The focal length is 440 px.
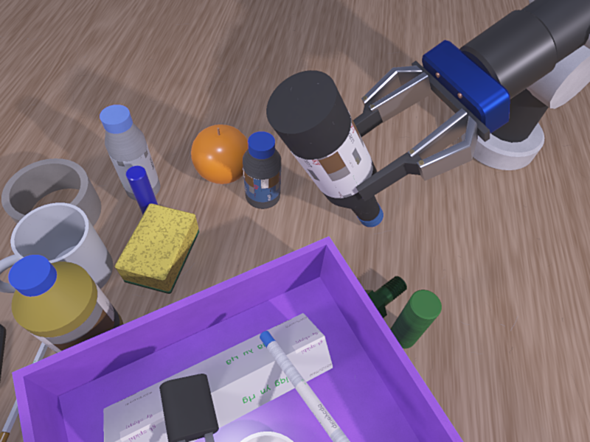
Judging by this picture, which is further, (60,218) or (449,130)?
(60,218)

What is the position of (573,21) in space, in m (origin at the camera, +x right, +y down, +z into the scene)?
(0.244, -0.175, 0.383)

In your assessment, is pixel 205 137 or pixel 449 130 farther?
pixel 205 137

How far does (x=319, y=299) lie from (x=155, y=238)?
0.192 metres

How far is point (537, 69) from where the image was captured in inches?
15.52

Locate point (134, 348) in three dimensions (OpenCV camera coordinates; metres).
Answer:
(-0.152, 0.120, 0.413)

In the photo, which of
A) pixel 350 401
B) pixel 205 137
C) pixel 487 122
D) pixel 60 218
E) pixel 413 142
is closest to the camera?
pixel 487 122

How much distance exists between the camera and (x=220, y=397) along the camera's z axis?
0.374 meters

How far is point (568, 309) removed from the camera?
49.4cm

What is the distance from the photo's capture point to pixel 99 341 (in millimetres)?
375

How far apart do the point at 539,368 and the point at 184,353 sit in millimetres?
366

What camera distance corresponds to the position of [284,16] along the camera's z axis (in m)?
0.792

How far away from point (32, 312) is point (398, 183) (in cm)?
43.9

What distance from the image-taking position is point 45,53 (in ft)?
2.307

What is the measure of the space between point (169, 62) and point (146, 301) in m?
0.415

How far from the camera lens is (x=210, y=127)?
0.536m

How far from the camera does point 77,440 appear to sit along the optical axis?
396 millimetres

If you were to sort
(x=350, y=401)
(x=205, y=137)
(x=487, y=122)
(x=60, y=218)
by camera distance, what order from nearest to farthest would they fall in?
1. (x=487, y=122)
2. (x=350, y=401)
3. (x=60, y=218)
4. (x=205, y=137)

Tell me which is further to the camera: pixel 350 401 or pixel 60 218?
pixel 60 218

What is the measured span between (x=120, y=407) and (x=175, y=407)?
0.218 ft

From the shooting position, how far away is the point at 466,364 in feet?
1.488

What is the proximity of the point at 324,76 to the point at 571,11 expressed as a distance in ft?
0.760

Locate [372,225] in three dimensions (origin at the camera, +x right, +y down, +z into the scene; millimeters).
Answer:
(94, 5, 526)
